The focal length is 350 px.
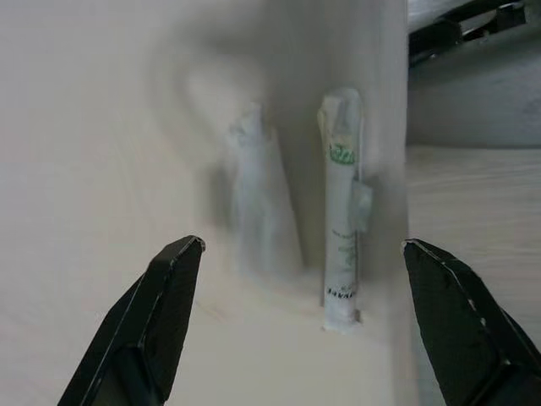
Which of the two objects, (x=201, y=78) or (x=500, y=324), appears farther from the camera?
(x=201, y=78)

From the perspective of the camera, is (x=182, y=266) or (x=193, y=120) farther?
(x=193, y=120)

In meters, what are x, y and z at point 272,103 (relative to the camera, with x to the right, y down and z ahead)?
(0.001, -0.041, 0.145)

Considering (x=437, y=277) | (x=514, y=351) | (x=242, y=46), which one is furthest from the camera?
(x=242, y=46)

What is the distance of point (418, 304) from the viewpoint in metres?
0.097

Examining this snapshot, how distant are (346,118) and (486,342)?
0.305 ft

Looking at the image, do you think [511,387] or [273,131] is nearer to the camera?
[511,387]

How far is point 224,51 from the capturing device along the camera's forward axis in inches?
5.56

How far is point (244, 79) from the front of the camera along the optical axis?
5.64 inches

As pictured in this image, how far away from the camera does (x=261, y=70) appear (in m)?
0.141

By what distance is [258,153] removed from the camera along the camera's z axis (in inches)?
6.13

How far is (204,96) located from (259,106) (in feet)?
0.081

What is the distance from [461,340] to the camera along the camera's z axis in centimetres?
7.5

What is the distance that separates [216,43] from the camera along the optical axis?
0.140m

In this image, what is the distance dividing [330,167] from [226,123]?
0.164 feet

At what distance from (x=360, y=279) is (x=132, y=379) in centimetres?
13.2

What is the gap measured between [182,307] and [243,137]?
0.281 ft

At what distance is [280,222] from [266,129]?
4.6 centimetres

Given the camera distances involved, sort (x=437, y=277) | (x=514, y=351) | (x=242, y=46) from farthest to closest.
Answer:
(x=242, y=46) > (x=437, y=277) > (x=514, y=351)

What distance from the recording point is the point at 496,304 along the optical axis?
0.073m

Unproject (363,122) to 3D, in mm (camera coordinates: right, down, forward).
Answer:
(39, -33, 146)

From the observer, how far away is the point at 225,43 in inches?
5.51

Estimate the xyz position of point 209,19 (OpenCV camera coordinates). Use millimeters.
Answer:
(-24, -72, 136)
